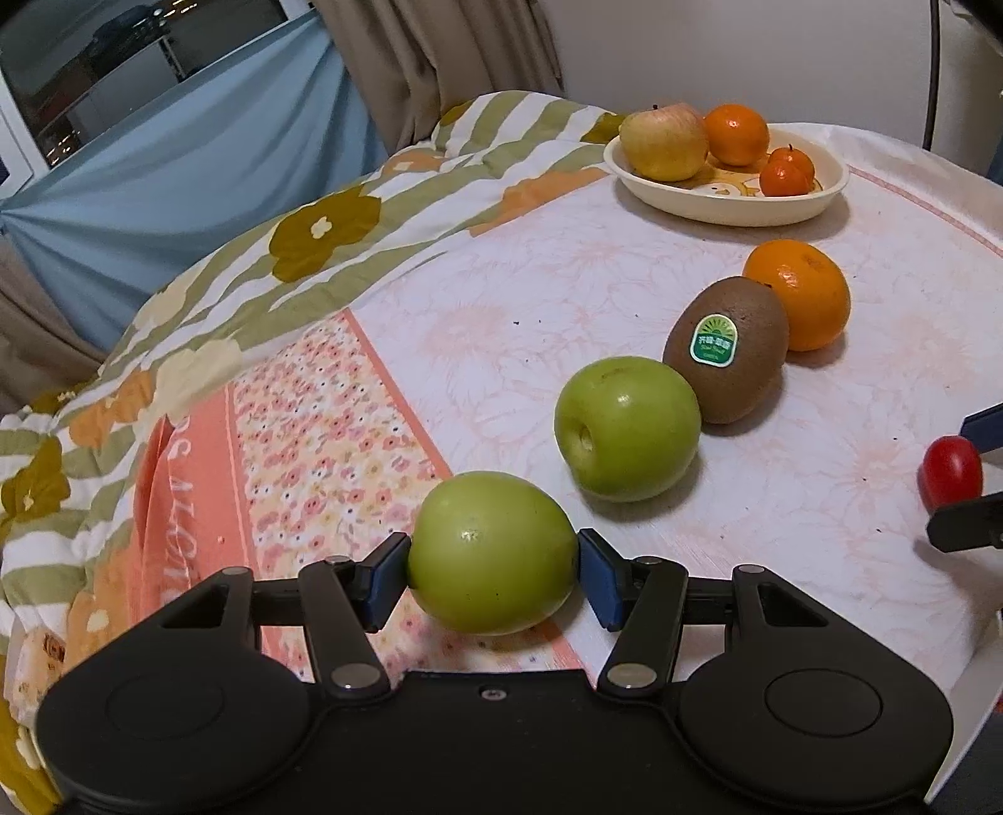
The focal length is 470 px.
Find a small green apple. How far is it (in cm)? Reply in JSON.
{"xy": [493, 552], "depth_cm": 12.3}
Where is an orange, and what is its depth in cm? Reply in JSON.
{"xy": [800, 294], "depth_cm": 16.7}
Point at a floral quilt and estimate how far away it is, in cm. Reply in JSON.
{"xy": [313, 238], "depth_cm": 82.9}
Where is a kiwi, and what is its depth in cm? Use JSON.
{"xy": [727, 348], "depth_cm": 16.1}
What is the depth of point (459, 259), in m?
0.327
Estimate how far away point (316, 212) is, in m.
0.856
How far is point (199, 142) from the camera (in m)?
0.965
